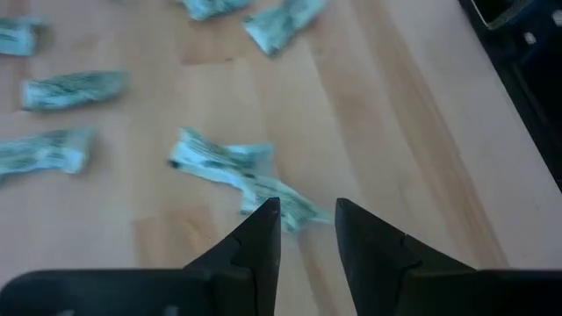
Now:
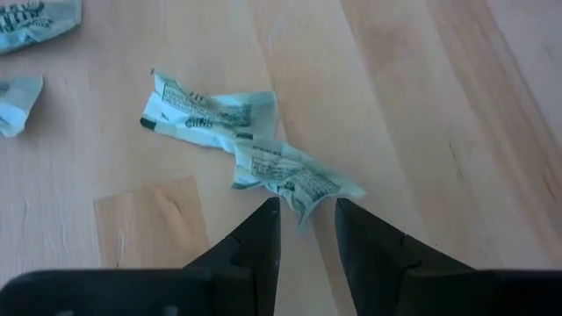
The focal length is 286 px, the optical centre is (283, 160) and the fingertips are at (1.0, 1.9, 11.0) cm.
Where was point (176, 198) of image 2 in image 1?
[195, 221]
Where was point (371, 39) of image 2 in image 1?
[341, 104]
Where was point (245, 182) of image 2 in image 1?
[249, 209]
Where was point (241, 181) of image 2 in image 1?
[247, 209]
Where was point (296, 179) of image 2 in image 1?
[287, 208]
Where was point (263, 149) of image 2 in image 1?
[263, 186]
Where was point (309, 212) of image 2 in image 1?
[296, 233]
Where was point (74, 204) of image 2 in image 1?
[114, 225]
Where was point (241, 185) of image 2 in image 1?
[246, 212]
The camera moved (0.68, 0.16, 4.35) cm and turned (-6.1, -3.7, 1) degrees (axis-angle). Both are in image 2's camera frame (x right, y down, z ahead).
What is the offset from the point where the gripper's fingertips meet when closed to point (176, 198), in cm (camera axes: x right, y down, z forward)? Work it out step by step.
Same point in image 1: (195, 221)
Lens distortion: small
With the camera's turn undone = (195, 221) rotated by (6.1, 3.7, -1) degrees = (217, 190)
Disparity in x = 217 - 176 = 41 px
Pixels from centre = 217 - 283 = -66 px
Depth = (focal length * move right - pixels from centre * move ahead) / disparity = (286 * 0.68 - (-66) * 4.35) / 41 = (194.48 - (-287.1)) / 41 = 481.58 / 41 = 11.7 cm
Right of the camera = (x - centre x) * depth / focal length = (176 - 283) * 11.7 / 286 = -4.4 cm
Down from the camera = (y - centre y) * depth / focal length = (198 - 160) * 11.7 / 286 = 1.6 cm
Offset = (right, down, depth) - fingertips = (-4.4, 1.6, 11.7) - (1.0, 1.9, 11.0) = (-5.4, -0.3, 0.7) cm
Is that point where the fingertips would close? no
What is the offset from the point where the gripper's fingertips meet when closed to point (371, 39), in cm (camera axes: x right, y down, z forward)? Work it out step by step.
Same point in image 1: (341, 104)
Lens distortion: small
With the camera's turn undone = (341, 104) rotated by (6.1, 3.7, -1) degrees = (361, 69)
Disparity in y = 69 - 39 = 30 px
Pixels from centre = 69 - 160 = -91 px
Depth = (focal length * move down - pixels from centre * move ahead) / disparity = (286 * 0.16 - (-91) * 4.35) / 30 = (45.76 - (-395.85)) / 30 = 441.61 / 30 = 14.7 cm
Right of the camera = (x - centre x) * depth / focal length = (371 - 283) * 14.7 / 286 = 4.5 cm
Down from the camera = (y - centre y) * depth / focal length = (39 - 160) * 14.7 / 286 = -6.2 cm
Offset = (right, down, depth) - fingertips = (4.5, -6.2, 14.7) - (1.0, 1.9, 11.0) = (3.5, -8.1, 3.7) cm
Is that point where the fingertips would close? no
